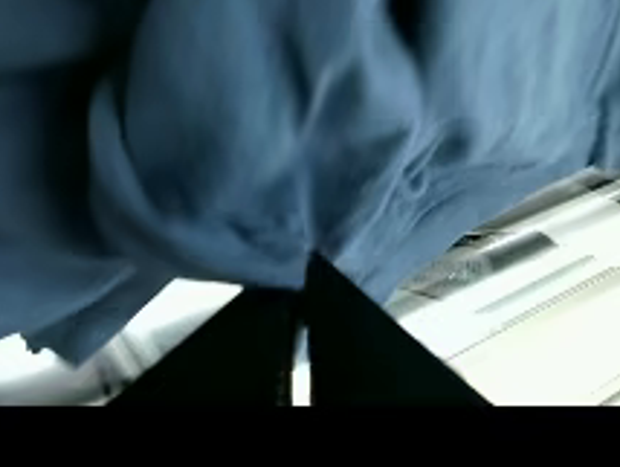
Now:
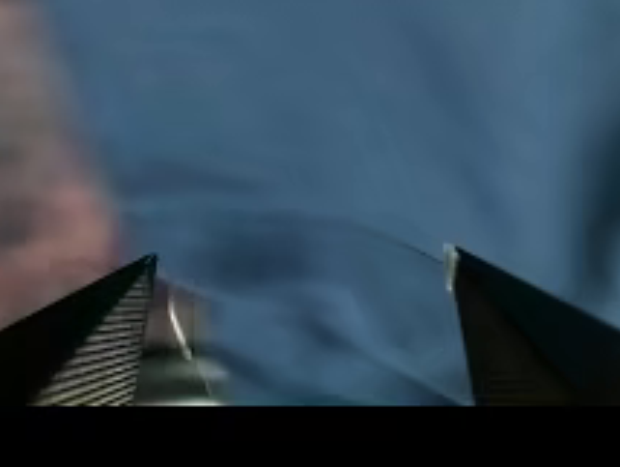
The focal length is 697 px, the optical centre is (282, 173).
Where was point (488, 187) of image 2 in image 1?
out of view
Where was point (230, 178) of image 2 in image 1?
out of view
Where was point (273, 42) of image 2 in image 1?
out of view
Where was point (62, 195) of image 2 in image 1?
out of view
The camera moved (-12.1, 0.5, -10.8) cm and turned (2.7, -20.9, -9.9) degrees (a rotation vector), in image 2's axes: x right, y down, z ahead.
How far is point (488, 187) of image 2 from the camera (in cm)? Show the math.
Match in image 1: out of view, so can't triangulate
Estimated depth ≈ 28.5 cm
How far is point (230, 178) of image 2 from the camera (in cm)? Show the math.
Match in image 1: out of view, so can't triangulate
Estimated depth ≈ 26.6 cm
